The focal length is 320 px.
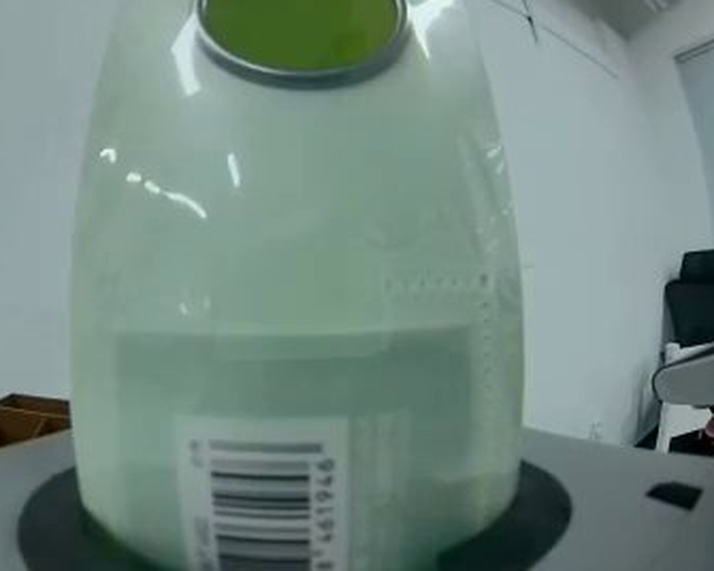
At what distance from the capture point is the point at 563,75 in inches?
46.08

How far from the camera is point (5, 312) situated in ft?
1.433

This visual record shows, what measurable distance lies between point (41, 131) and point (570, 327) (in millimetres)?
1687

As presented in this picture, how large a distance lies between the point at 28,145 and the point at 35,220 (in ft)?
0.579

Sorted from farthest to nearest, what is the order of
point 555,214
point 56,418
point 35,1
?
point 555,214 → point 35,1 → point 56,418

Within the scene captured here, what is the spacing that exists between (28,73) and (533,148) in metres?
1.523

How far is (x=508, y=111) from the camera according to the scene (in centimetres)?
99.1

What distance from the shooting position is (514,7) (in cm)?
106.5

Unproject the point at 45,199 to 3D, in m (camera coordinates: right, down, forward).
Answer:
(-0.643, -0.169, 0.464)

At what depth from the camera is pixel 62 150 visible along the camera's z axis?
1.542ft

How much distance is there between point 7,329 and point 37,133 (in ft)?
1.455

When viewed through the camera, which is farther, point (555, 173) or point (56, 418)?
point (555, 173)

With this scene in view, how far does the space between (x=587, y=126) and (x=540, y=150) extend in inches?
17.92

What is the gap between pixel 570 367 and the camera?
1135mm

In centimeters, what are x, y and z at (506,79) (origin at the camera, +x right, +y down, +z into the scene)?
(56.3, -71.4, 99.7)

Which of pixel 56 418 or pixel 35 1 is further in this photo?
pixel 35 1

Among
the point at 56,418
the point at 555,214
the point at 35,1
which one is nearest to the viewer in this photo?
the point at 56,418

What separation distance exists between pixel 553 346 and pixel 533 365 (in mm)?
115

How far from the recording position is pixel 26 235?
45.1 centimetres

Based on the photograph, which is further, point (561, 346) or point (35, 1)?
point (561, 346)

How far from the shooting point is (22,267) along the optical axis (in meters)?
0.451

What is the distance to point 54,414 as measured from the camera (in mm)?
289

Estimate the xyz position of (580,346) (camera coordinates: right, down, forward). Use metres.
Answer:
(0.864, 0.245, 1.160)
